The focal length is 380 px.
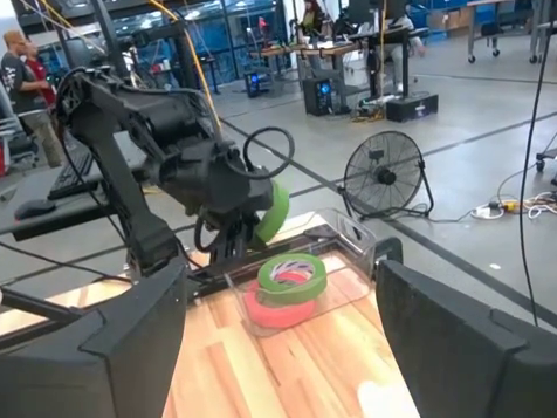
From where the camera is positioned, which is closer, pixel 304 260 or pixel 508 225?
pixel 304 260

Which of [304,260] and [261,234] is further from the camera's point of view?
[304,260]

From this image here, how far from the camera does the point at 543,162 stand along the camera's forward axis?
9.368 feet

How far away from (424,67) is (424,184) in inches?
162.31

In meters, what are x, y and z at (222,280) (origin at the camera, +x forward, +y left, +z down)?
(0.748, 0.112, 0.142)

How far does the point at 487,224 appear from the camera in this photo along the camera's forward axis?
7.752 ft

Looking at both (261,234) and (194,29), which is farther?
(194,29)

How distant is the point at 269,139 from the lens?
467.2cm

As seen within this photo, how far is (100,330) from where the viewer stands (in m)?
0.062

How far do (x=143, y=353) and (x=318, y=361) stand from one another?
20.96 inches

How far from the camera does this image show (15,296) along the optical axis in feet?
1.943

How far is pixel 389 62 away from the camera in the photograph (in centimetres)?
498.0

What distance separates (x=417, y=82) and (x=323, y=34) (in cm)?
147.9

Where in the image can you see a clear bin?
[352,274]

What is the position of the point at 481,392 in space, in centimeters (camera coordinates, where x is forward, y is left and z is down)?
(6.8, -3.5, 3.2)

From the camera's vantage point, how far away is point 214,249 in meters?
0.512

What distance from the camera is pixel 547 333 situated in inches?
2.70

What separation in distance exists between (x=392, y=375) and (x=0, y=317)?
76.5 cm
